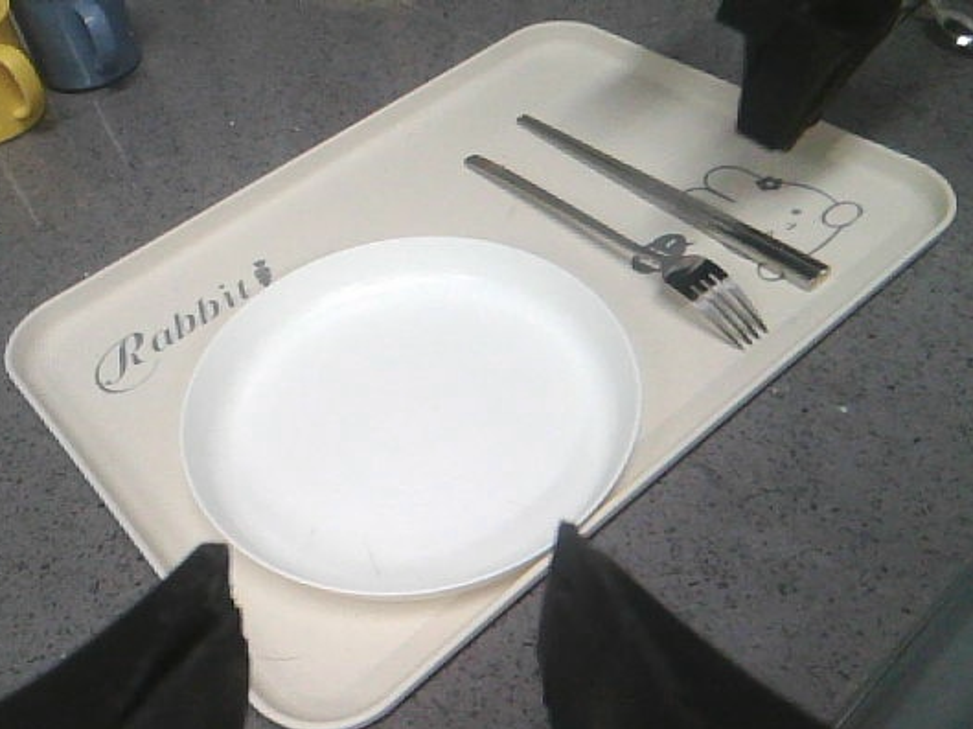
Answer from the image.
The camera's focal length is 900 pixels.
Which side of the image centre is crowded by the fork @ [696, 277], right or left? Right
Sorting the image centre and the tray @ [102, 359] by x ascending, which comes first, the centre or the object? The object
